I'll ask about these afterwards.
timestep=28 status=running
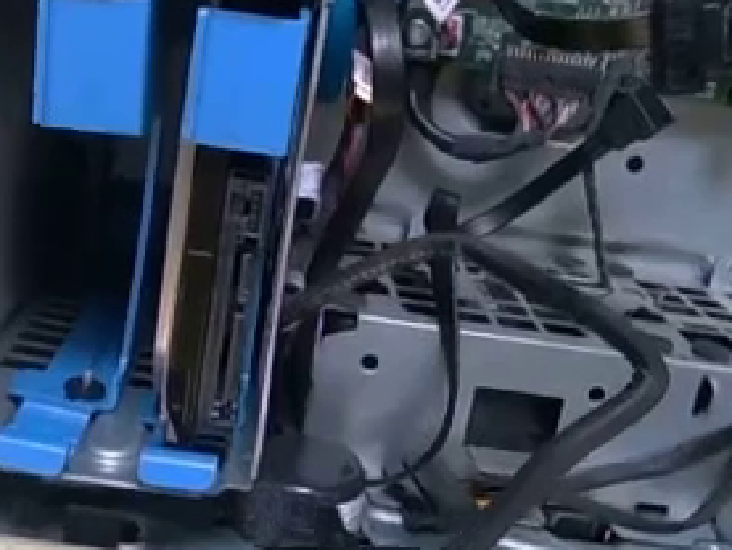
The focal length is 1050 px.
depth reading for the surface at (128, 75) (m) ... 0.20
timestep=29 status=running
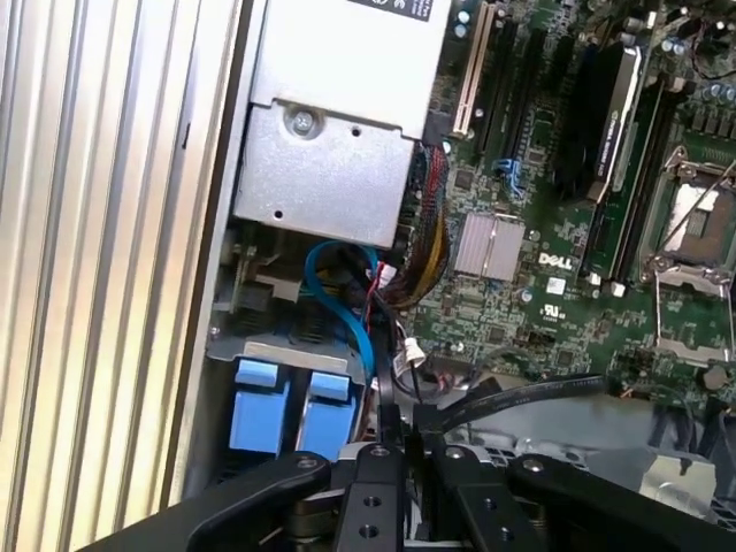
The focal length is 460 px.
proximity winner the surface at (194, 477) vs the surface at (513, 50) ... surface at (194, 477)
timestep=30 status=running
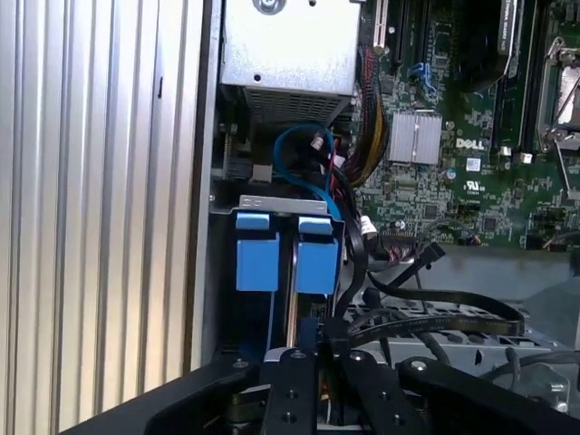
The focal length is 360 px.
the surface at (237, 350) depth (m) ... 0.27
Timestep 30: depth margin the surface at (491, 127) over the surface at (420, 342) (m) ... 0.07
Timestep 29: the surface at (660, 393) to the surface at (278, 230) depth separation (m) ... 0.13
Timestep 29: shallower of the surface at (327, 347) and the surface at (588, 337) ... surface at (327, 347)
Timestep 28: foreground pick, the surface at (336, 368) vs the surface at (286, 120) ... surface at (286, 120)
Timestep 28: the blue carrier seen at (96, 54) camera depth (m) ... 0.19
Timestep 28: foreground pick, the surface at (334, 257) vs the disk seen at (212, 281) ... disk seen at (212, 281)
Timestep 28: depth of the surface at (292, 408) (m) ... 0.28
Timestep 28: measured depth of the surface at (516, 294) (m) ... 0.31
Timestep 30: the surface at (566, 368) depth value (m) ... 0.22
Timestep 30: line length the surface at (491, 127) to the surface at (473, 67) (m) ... 0.07
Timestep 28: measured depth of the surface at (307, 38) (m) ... 0.20
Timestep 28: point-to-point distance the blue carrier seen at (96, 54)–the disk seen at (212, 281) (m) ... 0.05
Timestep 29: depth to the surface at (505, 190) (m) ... 0.32
